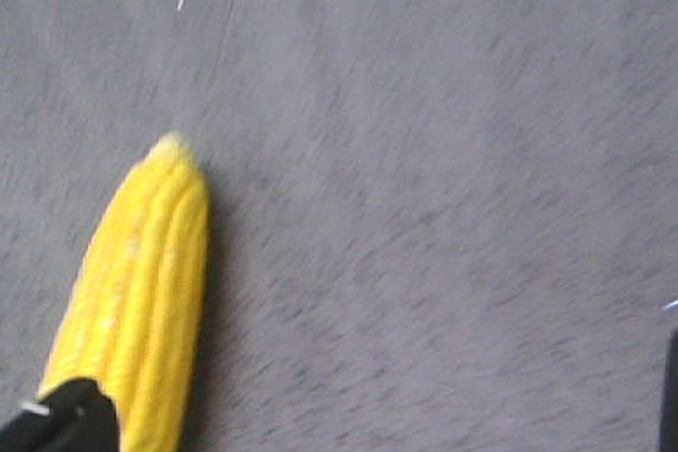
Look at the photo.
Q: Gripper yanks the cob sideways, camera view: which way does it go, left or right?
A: right
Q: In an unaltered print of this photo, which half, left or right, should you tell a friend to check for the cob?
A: left
